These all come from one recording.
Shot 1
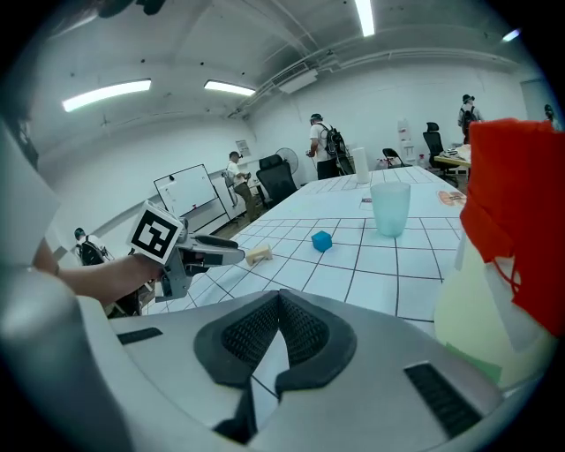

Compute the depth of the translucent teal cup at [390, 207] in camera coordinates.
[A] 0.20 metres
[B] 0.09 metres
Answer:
A
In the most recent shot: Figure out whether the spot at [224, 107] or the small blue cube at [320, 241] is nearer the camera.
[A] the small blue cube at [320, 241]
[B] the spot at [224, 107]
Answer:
A
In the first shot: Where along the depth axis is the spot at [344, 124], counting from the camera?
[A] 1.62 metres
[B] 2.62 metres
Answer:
B
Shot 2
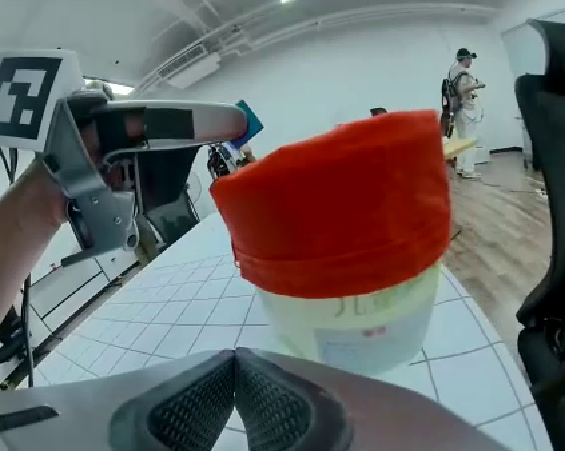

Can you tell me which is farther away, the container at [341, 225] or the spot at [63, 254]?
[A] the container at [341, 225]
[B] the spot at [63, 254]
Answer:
B
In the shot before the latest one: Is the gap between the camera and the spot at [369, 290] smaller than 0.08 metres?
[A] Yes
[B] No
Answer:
B
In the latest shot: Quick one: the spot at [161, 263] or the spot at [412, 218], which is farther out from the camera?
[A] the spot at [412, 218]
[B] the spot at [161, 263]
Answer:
B
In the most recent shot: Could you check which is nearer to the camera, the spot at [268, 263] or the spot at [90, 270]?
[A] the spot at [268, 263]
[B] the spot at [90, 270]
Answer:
A
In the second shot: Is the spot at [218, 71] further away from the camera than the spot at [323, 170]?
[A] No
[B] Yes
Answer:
B
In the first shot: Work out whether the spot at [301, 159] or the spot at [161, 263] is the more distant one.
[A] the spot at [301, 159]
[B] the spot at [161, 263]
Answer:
A
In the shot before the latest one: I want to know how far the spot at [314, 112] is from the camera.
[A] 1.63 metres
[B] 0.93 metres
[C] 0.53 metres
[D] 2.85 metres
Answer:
D
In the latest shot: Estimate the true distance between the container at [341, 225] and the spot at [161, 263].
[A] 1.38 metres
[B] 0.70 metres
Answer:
B
